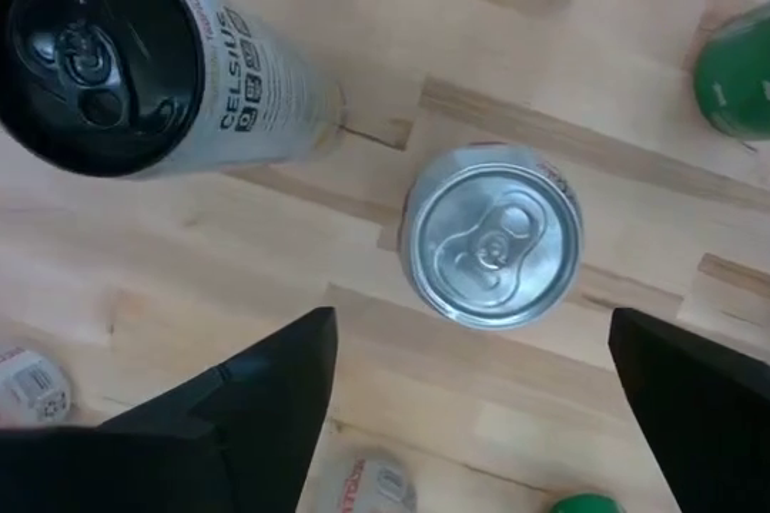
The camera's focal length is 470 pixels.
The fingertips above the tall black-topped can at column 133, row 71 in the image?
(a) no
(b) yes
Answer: a
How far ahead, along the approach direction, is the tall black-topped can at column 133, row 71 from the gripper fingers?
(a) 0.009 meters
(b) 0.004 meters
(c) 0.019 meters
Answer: c
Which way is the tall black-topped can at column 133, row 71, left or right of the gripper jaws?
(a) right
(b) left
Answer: b
